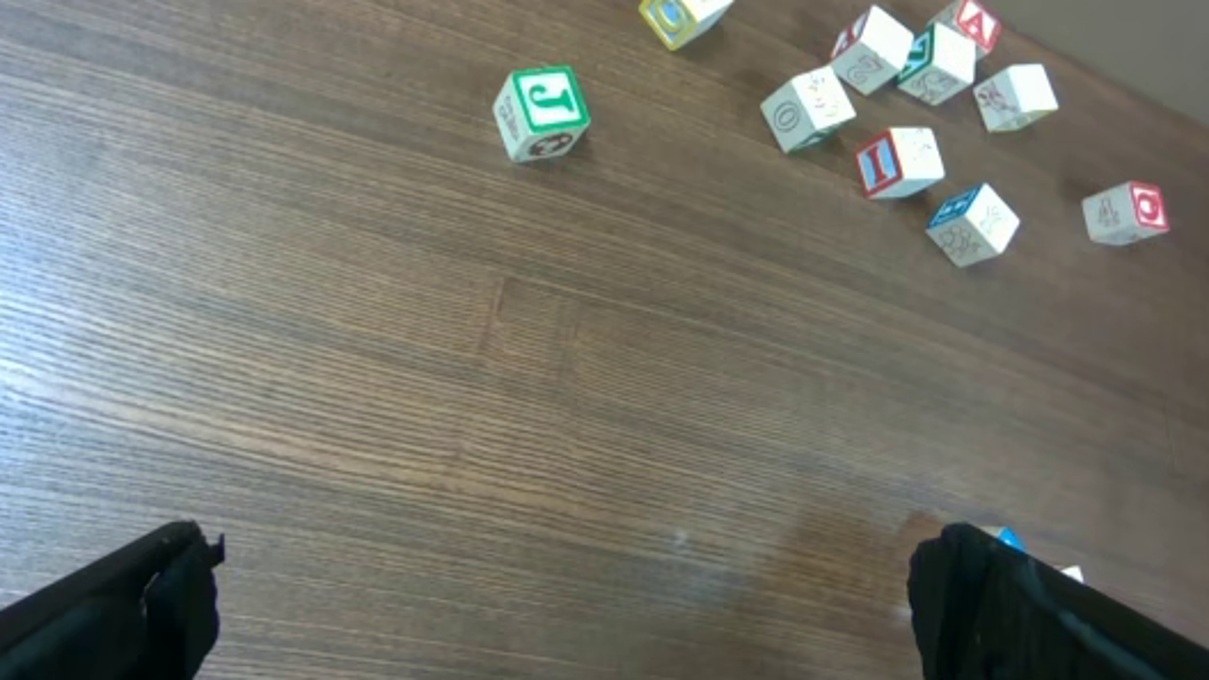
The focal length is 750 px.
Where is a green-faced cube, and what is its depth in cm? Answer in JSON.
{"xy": [543, 122], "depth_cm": 31.7}
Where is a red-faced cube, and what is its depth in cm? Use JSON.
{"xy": [1123, 209], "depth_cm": 45.4}
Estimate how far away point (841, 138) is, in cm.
41.7
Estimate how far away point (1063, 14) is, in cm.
48.4
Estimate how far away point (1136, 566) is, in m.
0.414
